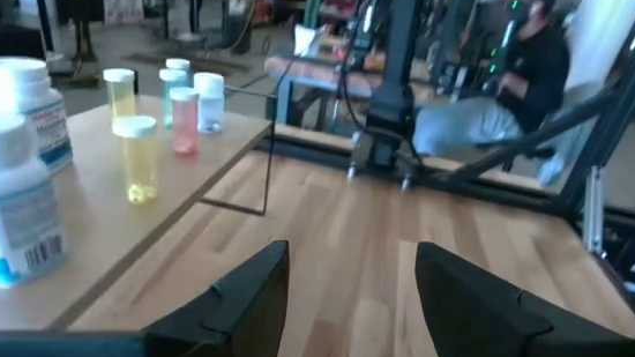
Query: Figure out whether the yellow bottle @ (134, 127) lies left or right of the hand.
Result: Left
Query: Along the tool's pointing axis, how far past the tip is the pink bottle @ (182, 95)?
Result: Roughly 10.0 inches
Query: Would the gripper have to move left or right to meet the pink bottle @ (182, 95)?
Result: Left
